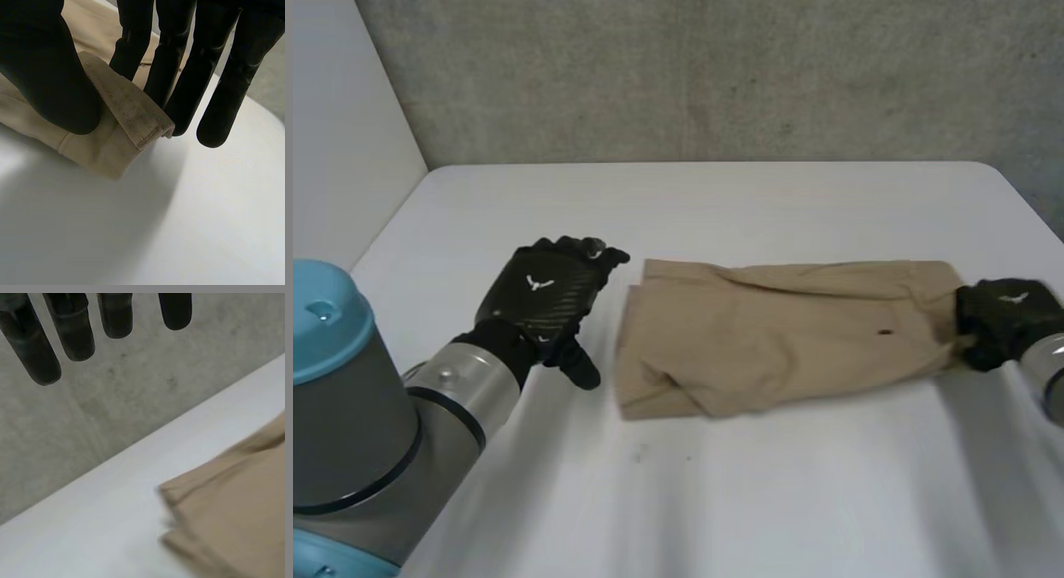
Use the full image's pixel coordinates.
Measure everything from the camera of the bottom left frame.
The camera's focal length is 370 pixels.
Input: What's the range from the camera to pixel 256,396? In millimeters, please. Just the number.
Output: 730
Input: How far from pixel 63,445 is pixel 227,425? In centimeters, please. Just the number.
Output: 31.4
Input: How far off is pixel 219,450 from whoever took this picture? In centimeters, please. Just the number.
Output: 59.0
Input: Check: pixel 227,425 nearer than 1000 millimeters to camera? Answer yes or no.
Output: Yes.
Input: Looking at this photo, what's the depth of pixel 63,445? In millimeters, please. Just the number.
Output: 721
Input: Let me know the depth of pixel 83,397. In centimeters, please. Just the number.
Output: 73.0
